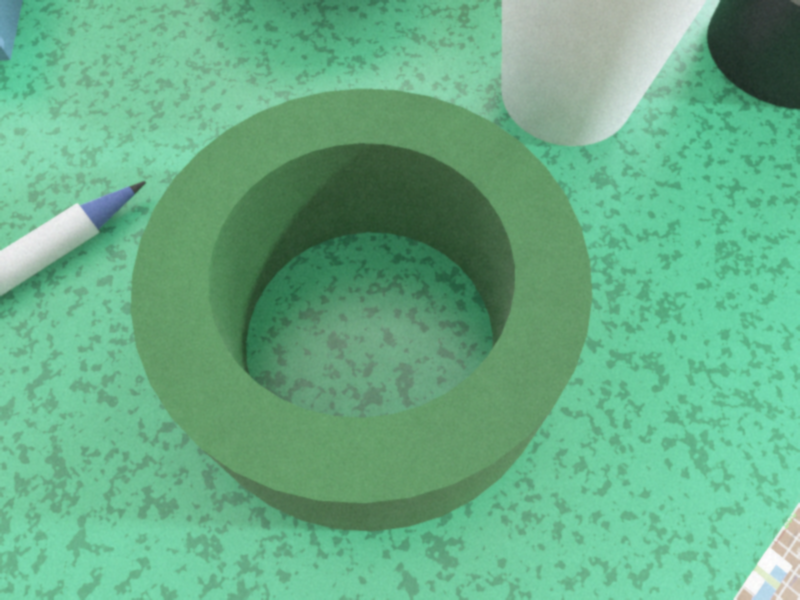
Q: Which of these two is further from the camera: pixel x=142, y=206, pixel x=289, y=505? Reply in plain English.
A: The more distant is pixel x=142, y=206.
Q: How far into the scene is pixel x=330, y=484, counting from the camera? Roughly is fine. Reply in plain English.
A: The depth is 16 cm.
Q: Check the photo: how much farther is pixel x=185, y=194 than pixel x=390, y=460? Roughly is fine. Reply in plain English.
A: 3 cm.
Q: Is pixel x=489, y=190 less than 10 cm away from where the picture was taken? True or false?
A: false
Q: How far from the camera would you say pixel x=105, y=180 is? Roughly is fine. Reply in plain English.
A: Estimated at 25 cm.
Q: Pixel x=105, y=180 is how far from pixel x=330, y=484? Roughly is fine. Reply in plain English.
A: Approximately 15 cm.
Q: Tell me how far it is between pixel x=489, y=190 and pixel x=142, y=206. Roughly is fine. Reply in plain English.
A: It comes to 12 cm.
